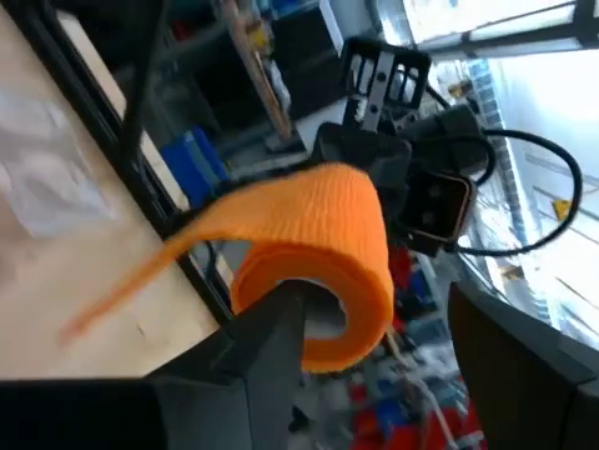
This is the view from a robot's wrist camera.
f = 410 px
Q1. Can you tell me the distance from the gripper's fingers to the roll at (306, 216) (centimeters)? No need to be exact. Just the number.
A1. 3

